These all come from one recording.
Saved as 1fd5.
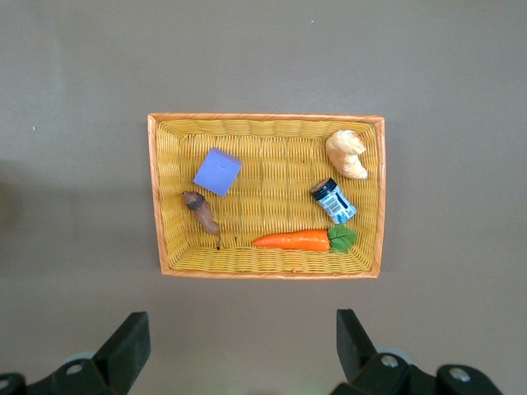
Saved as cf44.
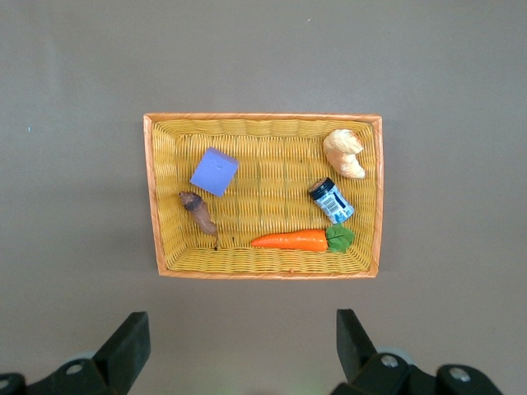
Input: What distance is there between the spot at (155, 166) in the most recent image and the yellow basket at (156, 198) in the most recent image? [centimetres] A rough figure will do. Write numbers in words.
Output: six centimetres
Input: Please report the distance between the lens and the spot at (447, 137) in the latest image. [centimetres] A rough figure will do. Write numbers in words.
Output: fifty-nine centimetres
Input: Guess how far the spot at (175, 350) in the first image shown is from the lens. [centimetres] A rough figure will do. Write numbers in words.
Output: sixty-six centimetres
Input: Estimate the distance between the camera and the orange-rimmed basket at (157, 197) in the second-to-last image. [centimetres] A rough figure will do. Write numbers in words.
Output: fifty-four centimetres
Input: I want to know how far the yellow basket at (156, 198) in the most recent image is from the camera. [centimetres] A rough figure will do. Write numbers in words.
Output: fifty-four centimetres
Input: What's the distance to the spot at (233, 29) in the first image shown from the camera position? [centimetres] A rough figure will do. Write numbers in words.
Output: fifty-six centimetres
